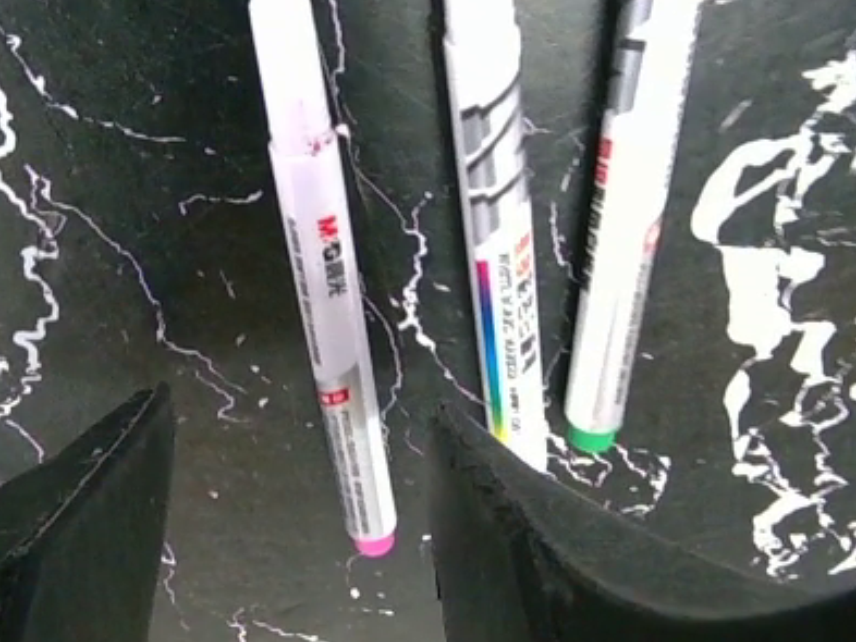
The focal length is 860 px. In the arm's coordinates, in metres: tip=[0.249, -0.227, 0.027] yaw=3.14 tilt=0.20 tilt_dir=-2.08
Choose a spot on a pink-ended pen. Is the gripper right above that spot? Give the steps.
Pink-ended pen: pixel (321, 257)
Going straight down, the gripper lands at: (289, 361)
Gap right in the picture ≈ 0.004 m
Gap up in the picture ≈ 0.031 m
Picture right, in the arm's axes = (cos(yaw), sin(yaw)) = (cos(3.14), sin(3.14)) = (-1.000, 0.002)
Picture up, in the arm's axes = (-sin(yaw), cos(yaw)) = (-0.002, -1.000)
Move = gap right · picture right + gap up · picture up = 0.004 · (-1.000, 0.002) + 0.031 · (-0.002, -1.000) = (-0.004, -0.031) m
Goal = tip + move = (0.249, -0.227) + (-0.004, -0.031) = (0.245, -0.258) m
Length of the move = √((-0.004)² + (-0.031)²) = 0.031 m
Lined up (within 0.02 m)? 0.031 ≥ 0.02, so no
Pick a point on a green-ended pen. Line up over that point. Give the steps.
Green-ended pen: pixel (637, 116)
Going straight down, the gripper lands at: (289, 361)
Gap right in the picture ≈ 0.049 m
Gap up in the picture ≈ 0.052 m
Picture right, in the arm's axes = (cos(yaw), sin(yaw)) = (cos(3.14), sin(3.14)) = (-1.000, 0.002)
Picture up, in the arm's axes = (-sin(yaw), cos(yaw)) = (-0.002, -1.000)
Move = gap right · picture right + gap up · picture up = 0.049 · (-1.000, 0.002) + 0.052 · (-0.002, -1.000) = (-0.049, -0.052) m
Goal = tip + move = (0.249, -0.227) + (-0.049, -0.052) = (0.200, -0.279) m
Length of the move = √((-0.049)² + (-0.052)²) = 0.071 m
Lined up before moving (within 0.02 m)? 0.071 ≥ 0.02, so no
